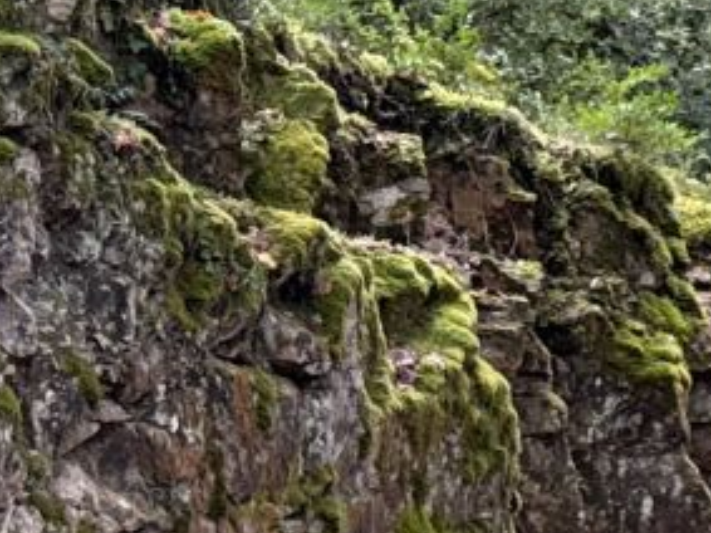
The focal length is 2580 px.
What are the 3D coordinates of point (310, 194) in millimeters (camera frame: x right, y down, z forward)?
(-98, -189, 7182)

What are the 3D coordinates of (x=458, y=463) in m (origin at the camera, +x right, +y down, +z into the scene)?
(0.29, 0.54, 7.36)

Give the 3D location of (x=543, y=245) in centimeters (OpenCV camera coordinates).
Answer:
(62, -7, 881)

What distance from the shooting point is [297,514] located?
21.0ft

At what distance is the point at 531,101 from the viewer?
42.6ft

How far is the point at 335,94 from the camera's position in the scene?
26.1ft

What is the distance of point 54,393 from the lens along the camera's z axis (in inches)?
222

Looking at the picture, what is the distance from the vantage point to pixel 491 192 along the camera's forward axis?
8625mm

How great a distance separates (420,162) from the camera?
8.30 metres

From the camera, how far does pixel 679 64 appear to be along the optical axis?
53.8ft

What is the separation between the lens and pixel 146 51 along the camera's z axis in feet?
21.9

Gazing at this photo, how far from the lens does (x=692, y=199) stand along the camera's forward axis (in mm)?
10853
